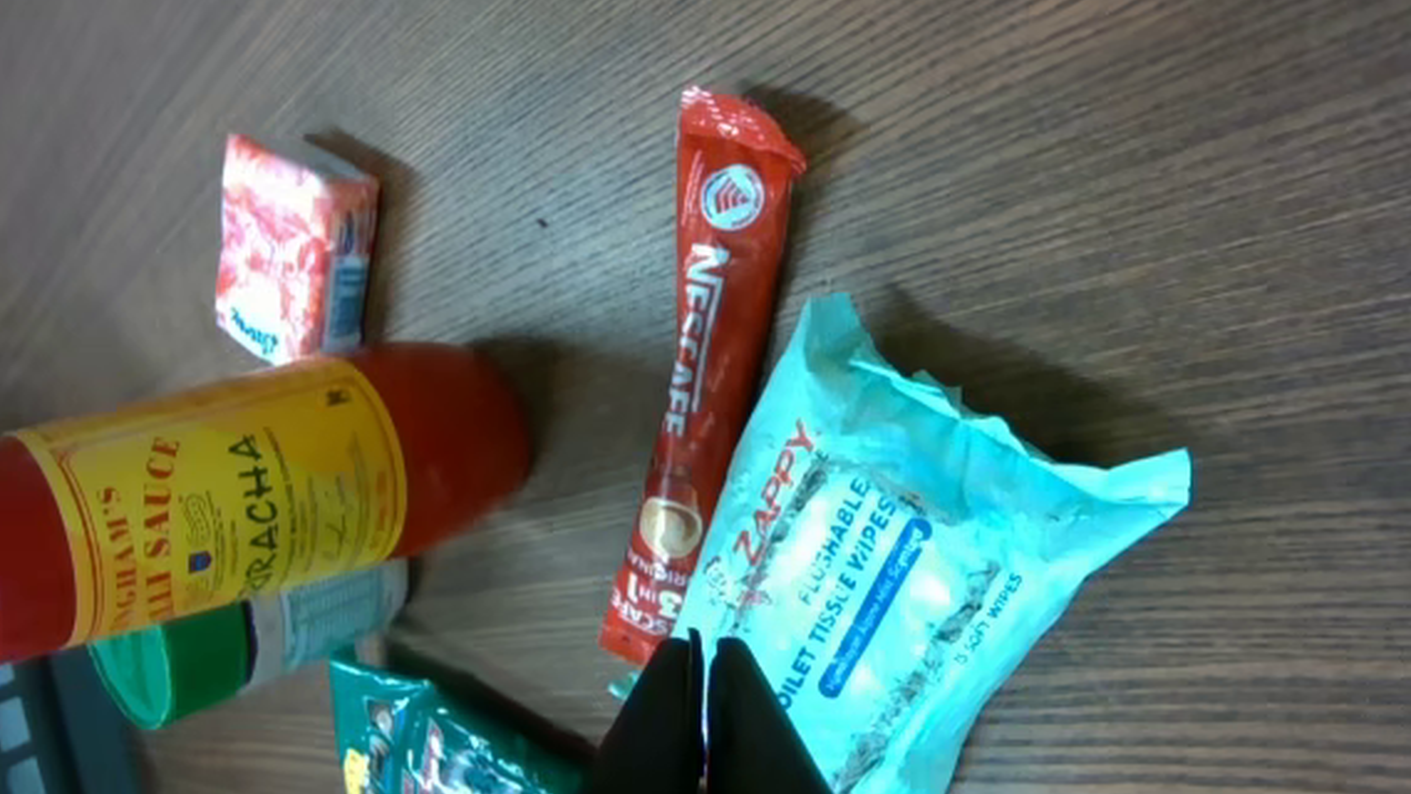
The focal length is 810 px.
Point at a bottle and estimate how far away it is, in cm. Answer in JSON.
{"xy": [157, 509], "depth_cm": 16.4}
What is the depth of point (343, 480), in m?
0.19
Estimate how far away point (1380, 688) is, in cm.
13.9
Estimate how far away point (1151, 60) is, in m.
0.14
